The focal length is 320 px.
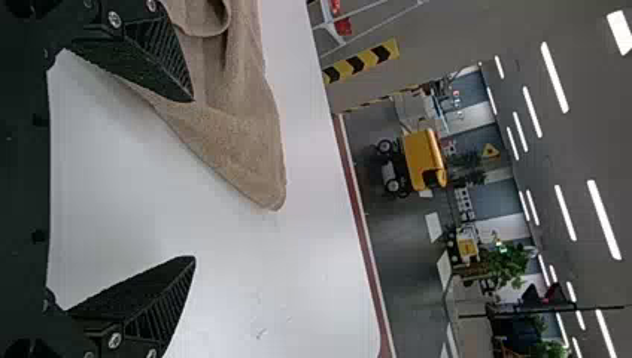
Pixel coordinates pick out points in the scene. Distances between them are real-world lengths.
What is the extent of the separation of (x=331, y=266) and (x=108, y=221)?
33.0 centimetres

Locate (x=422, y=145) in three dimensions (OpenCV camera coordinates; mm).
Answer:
(1268, -402, 4035)

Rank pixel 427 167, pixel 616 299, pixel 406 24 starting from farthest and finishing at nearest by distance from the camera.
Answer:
pixel 616 299 > pixel 427 167 > pixel 406 24

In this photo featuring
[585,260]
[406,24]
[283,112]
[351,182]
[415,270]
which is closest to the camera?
[283,112]

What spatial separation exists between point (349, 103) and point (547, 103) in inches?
215.31

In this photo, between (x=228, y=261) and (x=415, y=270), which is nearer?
(x=228, y=261)

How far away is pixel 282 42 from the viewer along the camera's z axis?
554mm

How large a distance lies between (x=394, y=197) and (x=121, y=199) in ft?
14.966

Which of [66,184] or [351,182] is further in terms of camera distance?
[351,182]

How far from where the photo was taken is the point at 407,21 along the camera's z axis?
2.120 m

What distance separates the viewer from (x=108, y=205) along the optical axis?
0.224 m

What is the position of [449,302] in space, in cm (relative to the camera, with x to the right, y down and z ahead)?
(245.4, 237.6, 614.8)

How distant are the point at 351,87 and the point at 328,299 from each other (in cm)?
234.5

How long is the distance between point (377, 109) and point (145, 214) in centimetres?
516.5

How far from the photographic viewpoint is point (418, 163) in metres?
4.014

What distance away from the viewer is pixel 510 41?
7.796 ft

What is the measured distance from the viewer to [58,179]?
204 mm

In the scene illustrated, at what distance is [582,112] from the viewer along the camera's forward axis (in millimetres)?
4773

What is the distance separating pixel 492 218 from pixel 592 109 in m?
10.234

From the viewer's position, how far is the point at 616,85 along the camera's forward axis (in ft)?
11.931

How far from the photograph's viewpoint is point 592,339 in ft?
26.070

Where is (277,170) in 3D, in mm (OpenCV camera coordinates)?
(-49, -8, 370)
